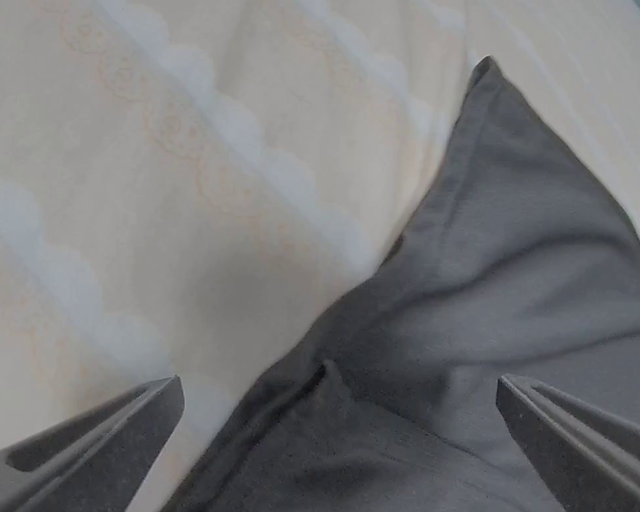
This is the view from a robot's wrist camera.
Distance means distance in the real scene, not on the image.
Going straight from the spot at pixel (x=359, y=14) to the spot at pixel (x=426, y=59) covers 0.043 m.
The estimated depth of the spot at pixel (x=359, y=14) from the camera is 0.149 m.
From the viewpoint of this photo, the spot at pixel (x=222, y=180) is 0.114 m away.
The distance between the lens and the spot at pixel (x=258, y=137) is 0.121 m.
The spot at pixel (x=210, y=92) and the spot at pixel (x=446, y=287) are 0.121 m apart.
